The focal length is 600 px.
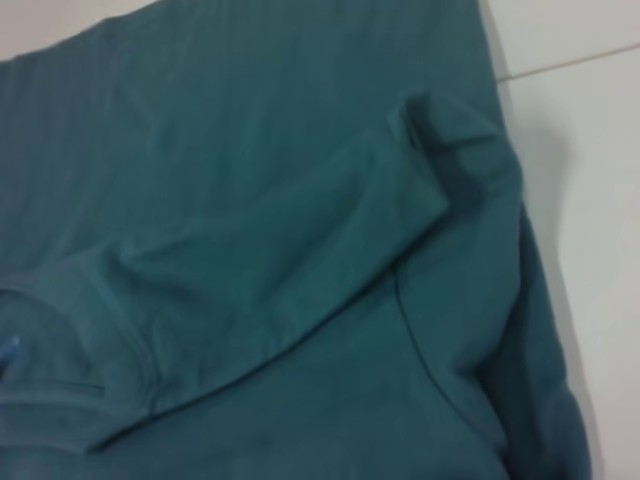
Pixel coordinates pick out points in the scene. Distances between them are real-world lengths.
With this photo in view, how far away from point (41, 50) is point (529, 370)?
45.7 cm

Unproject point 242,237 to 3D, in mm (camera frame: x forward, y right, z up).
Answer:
(293, -40, 3)

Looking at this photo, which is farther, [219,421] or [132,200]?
[132,200]

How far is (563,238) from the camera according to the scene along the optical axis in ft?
0.797

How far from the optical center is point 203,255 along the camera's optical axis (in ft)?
0.976

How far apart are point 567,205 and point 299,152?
139 millimetres

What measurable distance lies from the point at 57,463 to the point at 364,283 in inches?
6.29

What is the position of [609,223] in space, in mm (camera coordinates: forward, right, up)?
(239, 111, 8)

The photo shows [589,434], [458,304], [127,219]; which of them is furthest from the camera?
[127,219]

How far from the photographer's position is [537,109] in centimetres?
28.1

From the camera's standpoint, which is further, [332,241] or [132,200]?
[132,200]

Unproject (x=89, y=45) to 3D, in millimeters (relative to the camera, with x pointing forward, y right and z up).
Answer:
(469, -181, 151)

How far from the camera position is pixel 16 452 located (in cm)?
28.6

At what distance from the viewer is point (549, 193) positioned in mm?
256

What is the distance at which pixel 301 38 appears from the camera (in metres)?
0.376

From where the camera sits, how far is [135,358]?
280 mm

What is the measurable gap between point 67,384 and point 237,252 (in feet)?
0.334

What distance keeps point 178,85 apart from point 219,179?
0.326 ft

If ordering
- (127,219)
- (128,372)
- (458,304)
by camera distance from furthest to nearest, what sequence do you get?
(127,219) > (128,372) > (458,304)

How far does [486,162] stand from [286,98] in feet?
0.434

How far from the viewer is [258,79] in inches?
14.57

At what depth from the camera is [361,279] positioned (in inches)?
10.27

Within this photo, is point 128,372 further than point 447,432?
Yes
